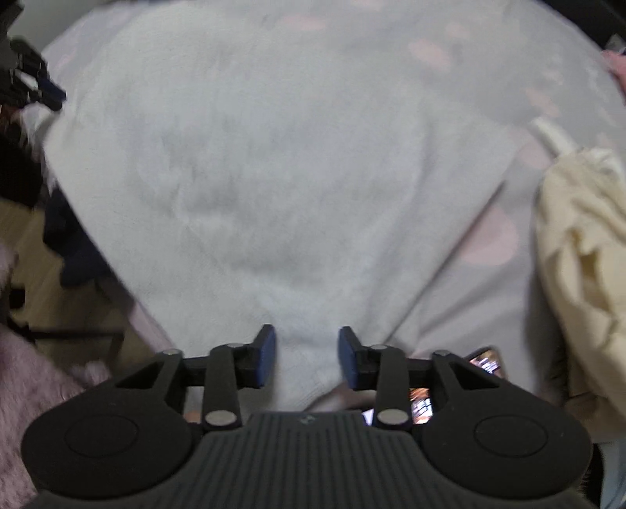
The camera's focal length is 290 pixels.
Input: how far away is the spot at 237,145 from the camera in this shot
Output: 0.227 m.
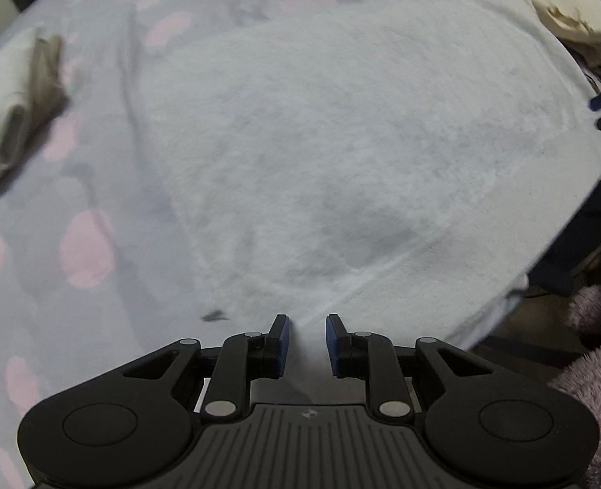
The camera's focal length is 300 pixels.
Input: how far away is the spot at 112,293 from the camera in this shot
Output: 0.176 m.
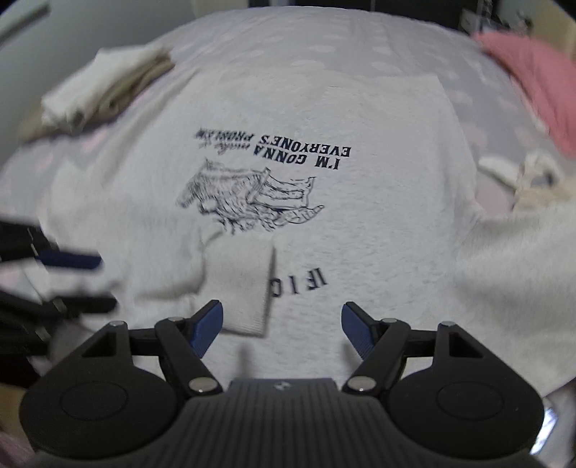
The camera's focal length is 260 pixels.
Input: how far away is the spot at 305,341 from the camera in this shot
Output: 0.199 m.
